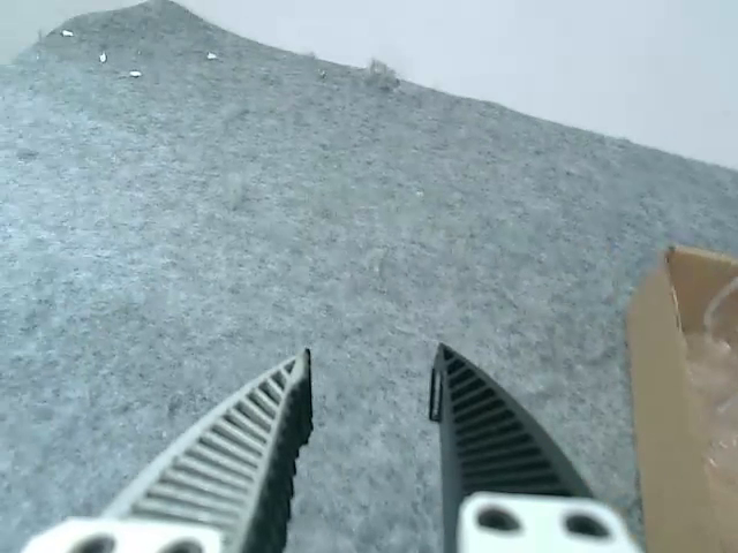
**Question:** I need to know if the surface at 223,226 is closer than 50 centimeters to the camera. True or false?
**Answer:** true

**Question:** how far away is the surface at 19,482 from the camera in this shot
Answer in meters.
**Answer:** 0.214 meters

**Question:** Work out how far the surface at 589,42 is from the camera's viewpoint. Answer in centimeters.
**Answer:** 39.5 centimeters

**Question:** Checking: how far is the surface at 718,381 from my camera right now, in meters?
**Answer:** 0.265 meters

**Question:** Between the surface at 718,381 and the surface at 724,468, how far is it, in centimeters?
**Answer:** 4.7 centimeters

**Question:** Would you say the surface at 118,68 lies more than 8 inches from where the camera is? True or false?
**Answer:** true

